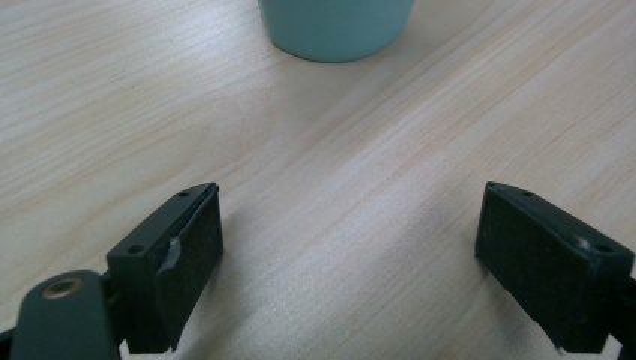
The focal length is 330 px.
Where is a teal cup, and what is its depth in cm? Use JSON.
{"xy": [335, 24], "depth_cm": 12.4}
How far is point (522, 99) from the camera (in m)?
0.13
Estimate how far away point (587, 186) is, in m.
0.11
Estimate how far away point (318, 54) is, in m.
0.14
